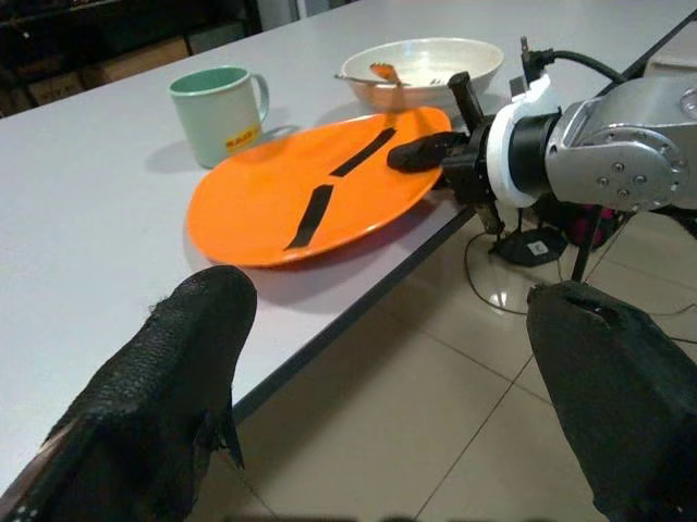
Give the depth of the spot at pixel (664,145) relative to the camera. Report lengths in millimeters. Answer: 204 mm
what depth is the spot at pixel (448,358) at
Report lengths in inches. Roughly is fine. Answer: 39 in
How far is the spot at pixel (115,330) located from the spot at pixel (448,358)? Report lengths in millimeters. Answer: 811 mm
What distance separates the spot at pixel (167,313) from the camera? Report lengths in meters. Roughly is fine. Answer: 0.07 m
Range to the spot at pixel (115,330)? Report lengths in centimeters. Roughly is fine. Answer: 28 cm
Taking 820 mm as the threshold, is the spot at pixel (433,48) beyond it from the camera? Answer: Nope
